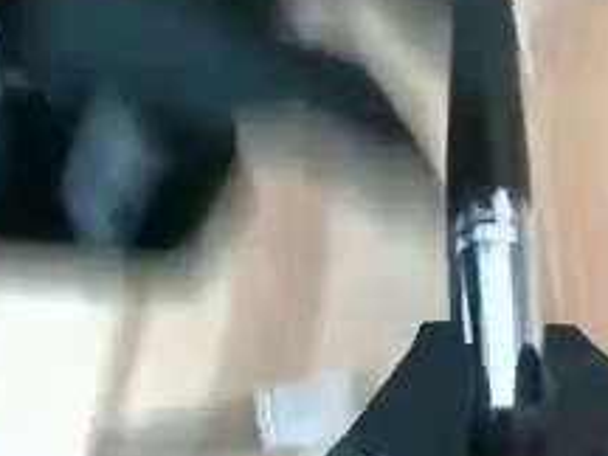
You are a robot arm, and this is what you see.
Query: How far from the camera would you say pixel (x=550, y=423) is, in centimeters?
Result: 8.4
Query: Compare the depth of pixel (x=260, y=229) and pixel (x=364, y=305); which is closer to the camera?
Result: pixel (x=364, y=305)
Query: How far is pixel (x=111, y=333) located from pixel (x=553, y=29), in centimeters?
Result: 22.5
Query: Depth to pixel (x=119, y=429), please. Report lengths in centimeters.
Result: 37.0
Query: I'd like the distance from the camera to pixel (x=553, y=29). Report lengths in centimeters.
Result: 35.7
Query: So how far away from us is pixel (x=111, y=333) in this picture, in centimeters?
Result: 40.4
